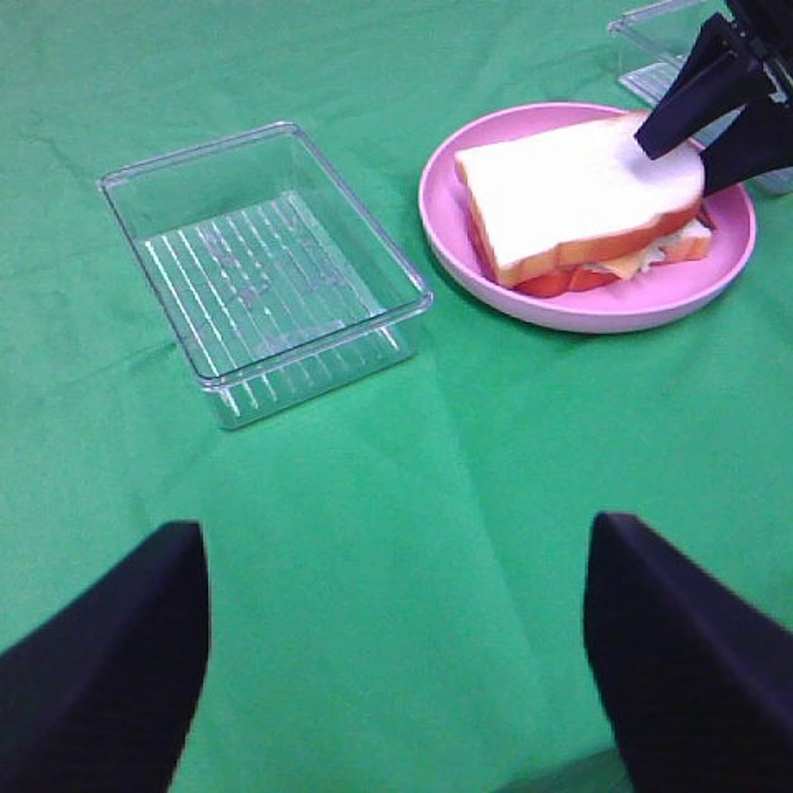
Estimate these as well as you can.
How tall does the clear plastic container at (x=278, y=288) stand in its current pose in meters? 0.049
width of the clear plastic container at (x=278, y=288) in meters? 0.137
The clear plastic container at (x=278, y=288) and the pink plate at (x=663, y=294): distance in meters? 0.237
